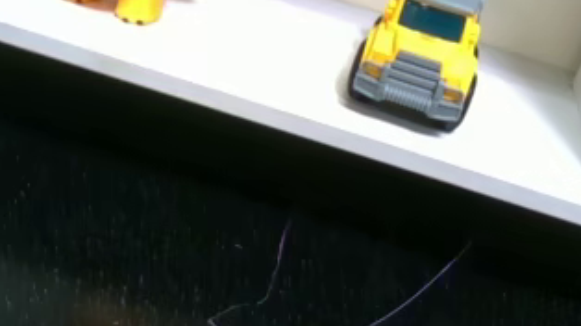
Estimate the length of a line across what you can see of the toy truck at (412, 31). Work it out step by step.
Physical size ≈ 5.4 cm
Edge pixels: (377, 18), (477, 56)
Size in the image = √((477 - 377)² + (56 - 18)²) = 107 px
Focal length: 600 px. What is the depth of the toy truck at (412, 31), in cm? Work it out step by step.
Depth = focal length × physical size / size in the image = 600 × 5.4 / 107 = 30.3 cm
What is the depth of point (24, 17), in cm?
31.3
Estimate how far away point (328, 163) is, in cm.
44.5
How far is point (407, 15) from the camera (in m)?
0.297
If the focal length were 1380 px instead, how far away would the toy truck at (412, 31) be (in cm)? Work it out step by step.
Depth = focal length × physical size / size in the image = 1380 × 5.4 / 107 = 69.6 cm
